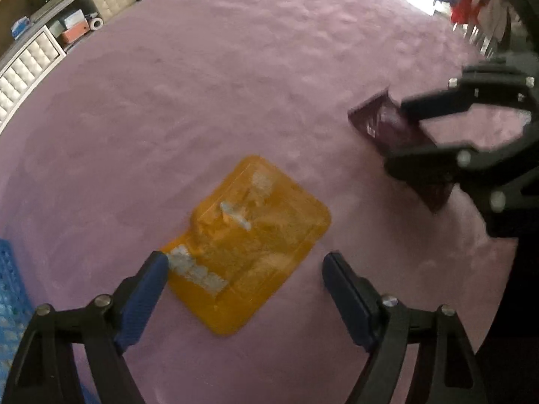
Given a 6 inches finger opening, is the orange snack packet seen at (259, 232) too wide? (Y/N) -> N
To be placed on the orange snack packet seen at (259, 232), does the purple quilted cover seen at (240, 71) have to go down or up in the frame? -> down
